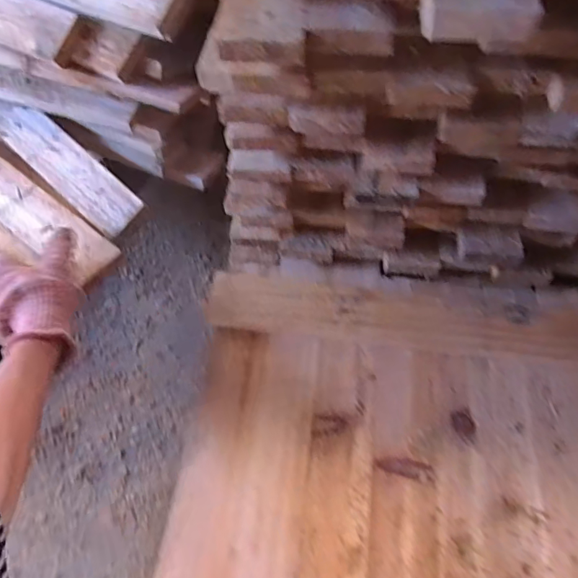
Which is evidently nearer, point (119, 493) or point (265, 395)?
point (265, 395)

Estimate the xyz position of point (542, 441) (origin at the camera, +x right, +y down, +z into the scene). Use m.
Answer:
(0.251, 0.151, 0.457)

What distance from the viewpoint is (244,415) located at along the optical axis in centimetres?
48.1

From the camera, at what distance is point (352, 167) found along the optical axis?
1.516ft

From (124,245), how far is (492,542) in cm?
70.4

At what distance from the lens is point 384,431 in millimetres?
469

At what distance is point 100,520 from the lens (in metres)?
0.618

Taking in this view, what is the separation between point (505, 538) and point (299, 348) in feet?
0.846

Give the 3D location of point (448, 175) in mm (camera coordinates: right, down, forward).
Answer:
(151, -107, 437)

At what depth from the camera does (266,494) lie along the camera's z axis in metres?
0.446

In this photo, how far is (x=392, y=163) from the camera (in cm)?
41.9

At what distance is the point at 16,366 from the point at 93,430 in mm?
338

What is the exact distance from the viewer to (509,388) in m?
0.483

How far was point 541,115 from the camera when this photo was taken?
370 mm

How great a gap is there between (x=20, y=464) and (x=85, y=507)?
0.326 metres

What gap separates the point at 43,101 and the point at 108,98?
0.097 metres

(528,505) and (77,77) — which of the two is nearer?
(528,505)

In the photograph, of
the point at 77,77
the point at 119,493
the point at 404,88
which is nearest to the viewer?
the point at 404,88

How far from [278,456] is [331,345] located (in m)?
0.126

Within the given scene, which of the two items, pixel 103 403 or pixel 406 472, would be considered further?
pixel 103 403

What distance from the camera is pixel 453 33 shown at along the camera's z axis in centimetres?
27.6

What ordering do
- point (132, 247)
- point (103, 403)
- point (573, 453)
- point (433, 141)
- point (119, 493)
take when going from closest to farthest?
point (433, 141) → point (573, 453) → point (119, 493) → point (103, 403) → point (132, 247)

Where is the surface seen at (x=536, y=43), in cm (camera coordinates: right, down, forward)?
(17.3, -17.1, 32.0)
